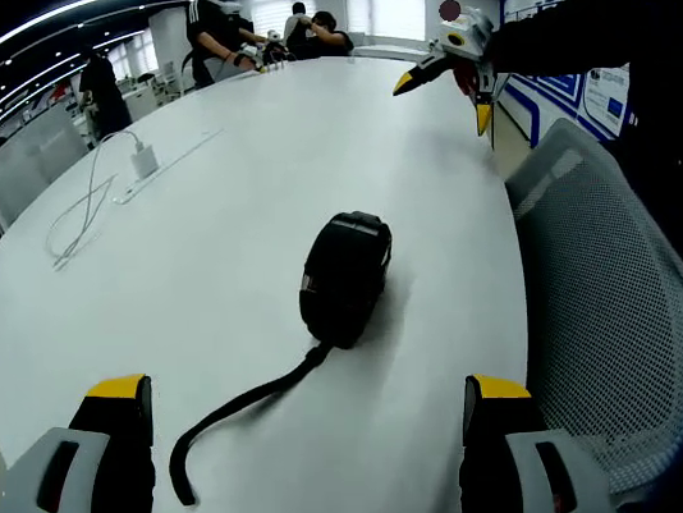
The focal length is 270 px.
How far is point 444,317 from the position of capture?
216 millimetres

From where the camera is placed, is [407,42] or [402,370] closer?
[402,370]

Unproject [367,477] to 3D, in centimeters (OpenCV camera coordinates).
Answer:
(2.1, 14.3, 13.2)

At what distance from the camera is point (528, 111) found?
98.48 inches

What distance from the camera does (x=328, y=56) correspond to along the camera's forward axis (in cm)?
153.0

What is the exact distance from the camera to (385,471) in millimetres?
134

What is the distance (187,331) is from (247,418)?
3.79 inches

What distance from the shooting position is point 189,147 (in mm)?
471

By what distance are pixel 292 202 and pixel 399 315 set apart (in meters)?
0.192

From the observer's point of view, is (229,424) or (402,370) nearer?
(229,424)

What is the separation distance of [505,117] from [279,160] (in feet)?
14.482

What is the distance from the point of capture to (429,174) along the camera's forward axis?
372 mm

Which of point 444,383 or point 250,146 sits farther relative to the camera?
point 250,146

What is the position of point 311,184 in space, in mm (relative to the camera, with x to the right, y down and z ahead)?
(-39, -96, 353)

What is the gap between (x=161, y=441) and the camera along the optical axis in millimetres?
134

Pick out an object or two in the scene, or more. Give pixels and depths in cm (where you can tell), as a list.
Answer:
- strap (243, 399): 14.9 cm
- tape measure (345, 274): 15.2 cm
- mesh chair (612, 291)

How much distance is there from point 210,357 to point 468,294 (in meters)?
0.233

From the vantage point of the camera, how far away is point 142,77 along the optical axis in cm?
328.4
